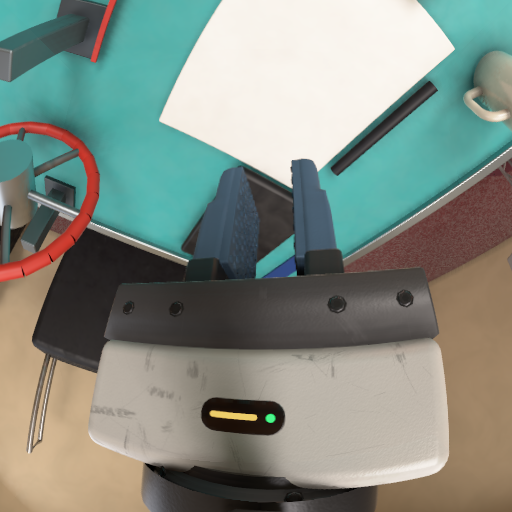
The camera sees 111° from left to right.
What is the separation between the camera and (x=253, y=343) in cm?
6.1

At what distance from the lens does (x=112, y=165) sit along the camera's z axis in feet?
1.16

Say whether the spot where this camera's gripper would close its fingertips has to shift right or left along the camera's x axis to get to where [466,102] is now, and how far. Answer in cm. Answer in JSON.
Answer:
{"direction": "right", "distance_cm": 22.2}

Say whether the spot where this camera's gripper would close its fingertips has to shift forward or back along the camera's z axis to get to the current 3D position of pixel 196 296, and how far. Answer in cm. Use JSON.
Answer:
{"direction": "back", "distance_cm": 5.6}

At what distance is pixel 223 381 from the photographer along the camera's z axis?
0.06m

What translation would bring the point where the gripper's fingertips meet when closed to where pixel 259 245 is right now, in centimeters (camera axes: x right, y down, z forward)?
(-0.2, 1.2, 34.9)

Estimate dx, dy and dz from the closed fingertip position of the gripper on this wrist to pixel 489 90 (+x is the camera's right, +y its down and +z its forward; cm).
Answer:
(25.0, -15.2, 4.0)

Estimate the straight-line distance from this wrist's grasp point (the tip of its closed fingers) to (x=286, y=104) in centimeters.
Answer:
20.1

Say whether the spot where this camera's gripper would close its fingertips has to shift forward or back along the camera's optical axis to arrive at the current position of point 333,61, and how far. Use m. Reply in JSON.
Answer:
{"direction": "forward", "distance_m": 0.089}

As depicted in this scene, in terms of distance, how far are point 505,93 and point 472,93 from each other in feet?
0.15

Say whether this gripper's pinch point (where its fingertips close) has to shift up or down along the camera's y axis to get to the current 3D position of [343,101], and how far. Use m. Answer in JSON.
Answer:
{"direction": "up", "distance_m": 0.146}

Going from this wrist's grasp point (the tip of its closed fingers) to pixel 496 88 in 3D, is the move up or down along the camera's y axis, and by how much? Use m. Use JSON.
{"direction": "up", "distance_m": 0.147}

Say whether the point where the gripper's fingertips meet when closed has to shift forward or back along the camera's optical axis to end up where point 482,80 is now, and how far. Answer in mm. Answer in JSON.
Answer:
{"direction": "forward", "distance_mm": 45}

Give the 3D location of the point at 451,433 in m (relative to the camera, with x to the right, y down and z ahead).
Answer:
(1.458, 1.324, 1.265)

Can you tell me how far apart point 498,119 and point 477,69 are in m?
0.08

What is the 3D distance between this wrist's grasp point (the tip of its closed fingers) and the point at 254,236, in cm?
2.4

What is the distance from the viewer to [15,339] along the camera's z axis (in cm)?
122.0

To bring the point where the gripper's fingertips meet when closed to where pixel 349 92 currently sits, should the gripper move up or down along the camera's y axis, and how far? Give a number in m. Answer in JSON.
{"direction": "up", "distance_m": 0.153}

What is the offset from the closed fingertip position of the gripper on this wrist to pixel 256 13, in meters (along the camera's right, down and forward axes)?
(-0.008, -0.204, 0.052)

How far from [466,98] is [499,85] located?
0.05 meters
